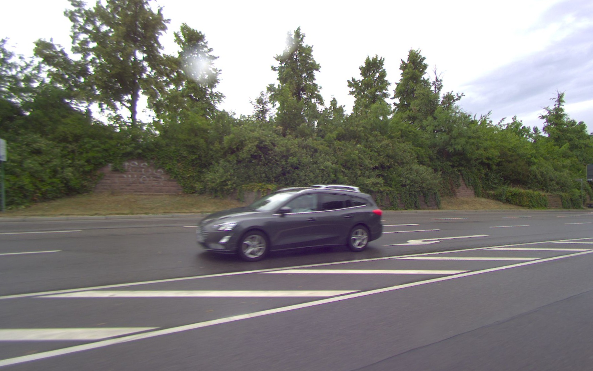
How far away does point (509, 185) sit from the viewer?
1139 inches

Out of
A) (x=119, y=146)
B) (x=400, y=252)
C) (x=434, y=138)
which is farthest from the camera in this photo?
(x=434, y=138)

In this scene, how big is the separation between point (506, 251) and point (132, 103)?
64.8 ft

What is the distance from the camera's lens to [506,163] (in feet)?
96.0

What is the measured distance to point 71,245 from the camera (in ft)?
25.6

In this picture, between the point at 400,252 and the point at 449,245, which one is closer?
the point at 400,252

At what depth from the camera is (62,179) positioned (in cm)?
1596

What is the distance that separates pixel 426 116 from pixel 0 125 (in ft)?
85.3

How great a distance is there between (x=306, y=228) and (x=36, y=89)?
55.0 feet

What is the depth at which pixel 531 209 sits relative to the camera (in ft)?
84.1

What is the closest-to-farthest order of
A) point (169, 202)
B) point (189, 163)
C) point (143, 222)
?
point (143, 222) → point (169, 202) → point (189, 163)

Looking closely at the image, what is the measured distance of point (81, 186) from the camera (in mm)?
16907

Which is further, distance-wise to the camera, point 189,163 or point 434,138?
point 434,138

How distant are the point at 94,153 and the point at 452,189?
985 inches

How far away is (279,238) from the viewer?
6.83 meters

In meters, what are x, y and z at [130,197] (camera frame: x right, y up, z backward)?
(-8.22, -0.56, -16.52)

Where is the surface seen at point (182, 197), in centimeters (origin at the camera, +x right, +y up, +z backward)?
(-599, -63, -1747)

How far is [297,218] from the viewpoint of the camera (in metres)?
7.14

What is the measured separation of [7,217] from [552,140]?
47.0 metres

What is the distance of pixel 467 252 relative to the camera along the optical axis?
25.5 feet

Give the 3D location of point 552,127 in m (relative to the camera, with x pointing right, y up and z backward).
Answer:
(29.15, 6.29, -36.89)

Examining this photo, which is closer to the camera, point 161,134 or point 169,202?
point 169,202

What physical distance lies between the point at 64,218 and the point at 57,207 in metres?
2.00
